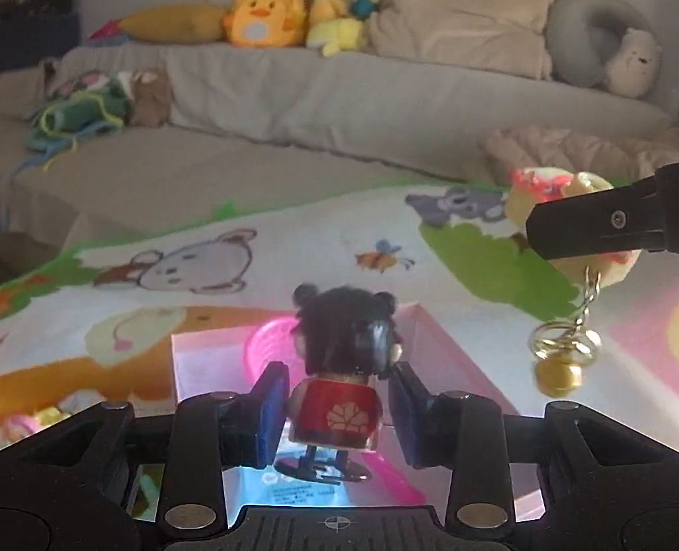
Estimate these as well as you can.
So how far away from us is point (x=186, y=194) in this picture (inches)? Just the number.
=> 39.2
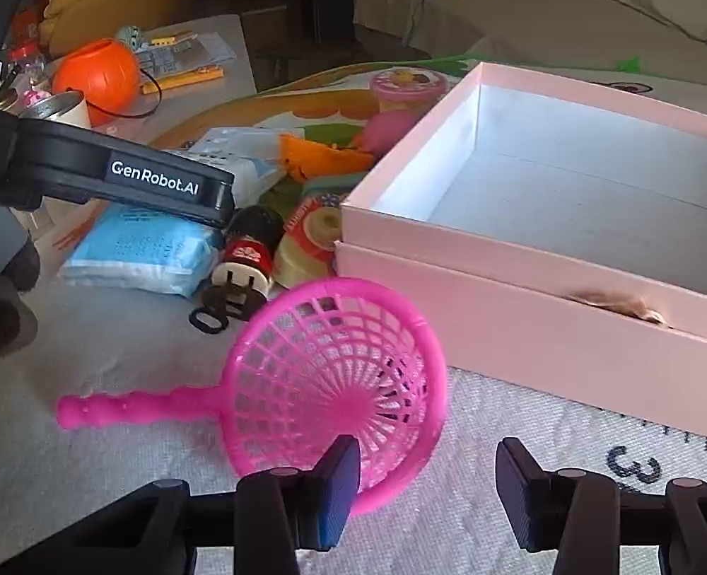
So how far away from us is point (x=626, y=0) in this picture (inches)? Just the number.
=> 48.7
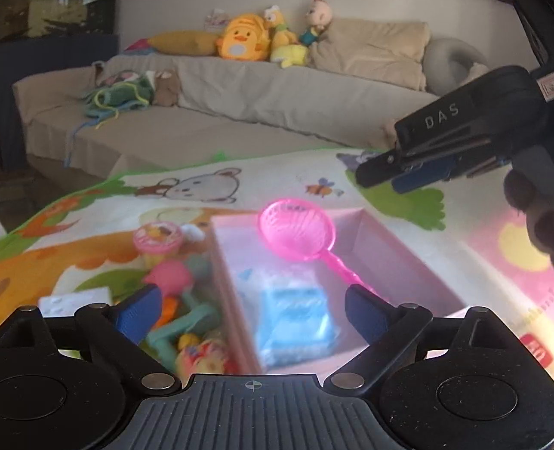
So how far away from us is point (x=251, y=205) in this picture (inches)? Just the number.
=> 25.6
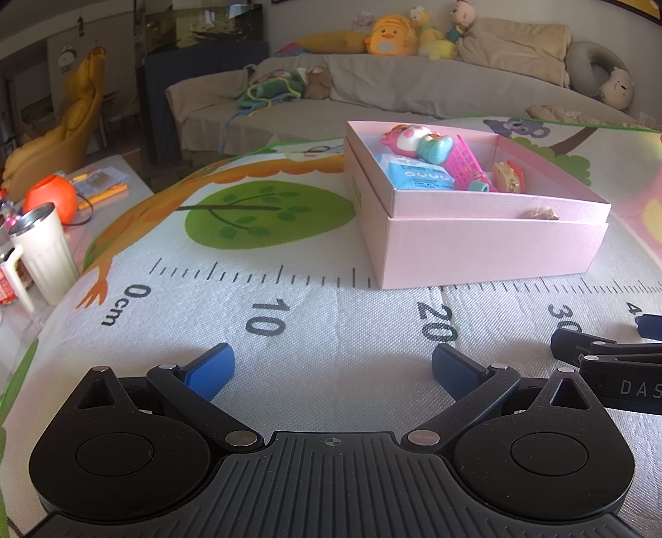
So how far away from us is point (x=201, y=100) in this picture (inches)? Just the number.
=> 64.4
